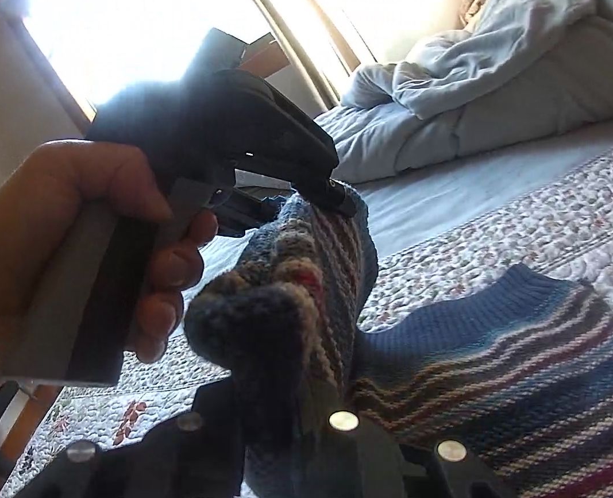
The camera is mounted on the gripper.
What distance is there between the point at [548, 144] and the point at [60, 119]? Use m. 2.463 metres.
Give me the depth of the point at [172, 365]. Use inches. 23.4 inches.
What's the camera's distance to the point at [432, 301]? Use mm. 397 millimetres.
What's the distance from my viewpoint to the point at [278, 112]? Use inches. 5.9 inches.
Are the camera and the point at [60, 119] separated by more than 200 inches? No.
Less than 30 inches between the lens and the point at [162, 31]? No.
